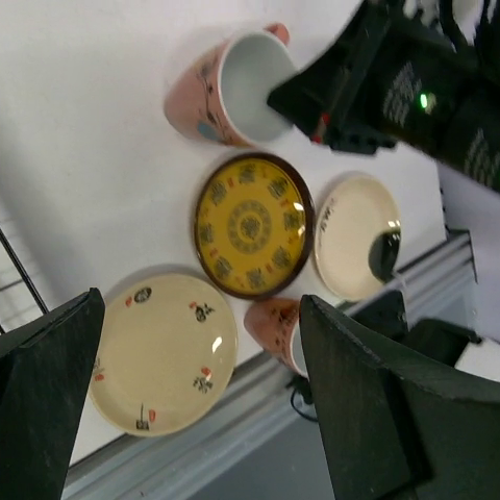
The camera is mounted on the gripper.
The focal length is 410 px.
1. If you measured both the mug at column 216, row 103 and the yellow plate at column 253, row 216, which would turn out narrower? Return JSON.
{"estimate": "mug"}
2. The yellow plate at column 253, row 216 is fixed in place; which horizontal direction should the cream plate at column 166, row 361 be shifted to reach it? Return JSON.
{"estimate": "right"}
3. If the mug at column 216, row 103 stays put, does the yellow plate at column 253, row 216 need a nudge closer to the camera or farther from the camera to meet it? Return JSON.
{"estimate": "closer"}
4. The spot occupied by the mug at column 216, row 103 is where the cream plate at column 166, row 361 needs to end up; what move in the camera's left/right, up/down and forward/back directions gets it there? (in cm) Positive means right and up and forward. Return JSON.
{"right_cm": 4.8, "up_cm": 21.2, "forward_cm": -10.2}
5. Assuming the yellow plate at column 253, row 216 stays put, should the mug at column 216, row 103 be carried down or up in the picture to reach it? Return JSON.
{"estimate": "down"}
